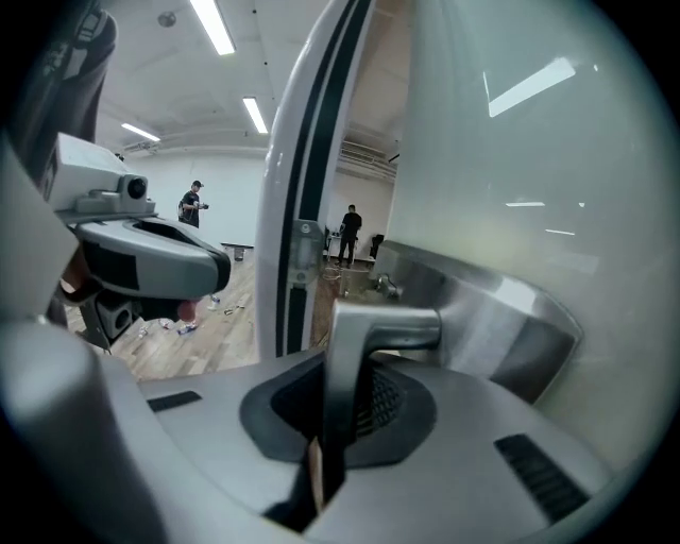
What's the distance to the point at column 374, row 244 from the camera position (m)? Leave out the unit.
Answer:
4.927
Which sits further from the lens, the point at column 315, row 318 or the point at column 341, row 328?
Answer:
point at column 315, row 318
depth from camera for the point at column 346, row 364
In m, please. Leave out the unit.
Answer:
0.076
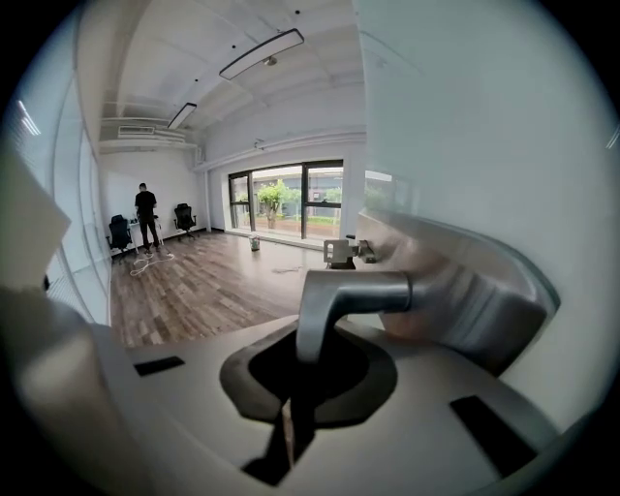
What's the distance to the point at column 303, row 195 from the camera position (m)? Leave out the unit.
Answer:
3.022
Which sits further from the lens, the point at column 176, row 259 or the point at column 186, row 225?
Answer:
point at column 186, row 225
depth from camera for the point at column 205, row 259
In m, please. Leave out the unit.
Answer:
2.354
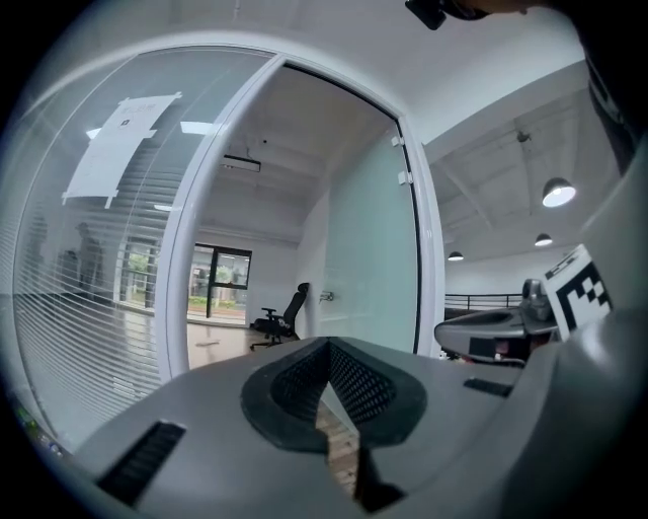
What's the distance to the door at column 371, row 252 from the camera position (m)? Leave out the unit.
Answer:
0.964
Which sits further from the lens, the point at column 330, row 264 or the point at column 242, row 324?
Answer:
point at column 242, row 324
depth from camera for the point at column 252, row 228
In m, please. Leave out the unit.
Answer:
3.174
